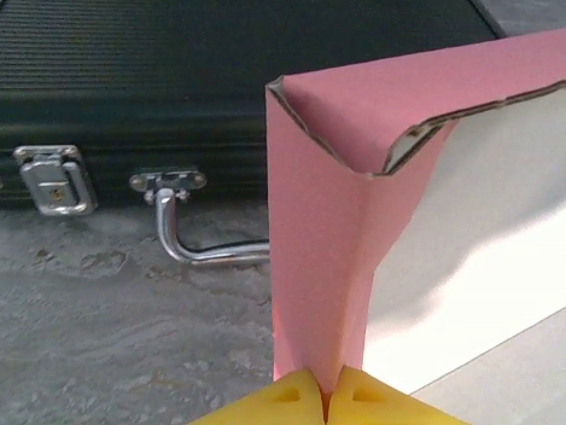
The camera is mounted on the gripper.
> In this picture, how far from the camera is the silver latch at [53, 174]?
20.9 centimetres
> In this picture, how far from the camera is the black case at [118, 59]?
22.7 centimetres
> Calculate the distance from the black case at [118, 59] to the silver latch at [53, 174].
6.4 centimetres
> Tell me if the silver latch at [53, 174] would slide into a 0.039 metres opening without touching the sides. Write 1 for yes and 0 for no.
1
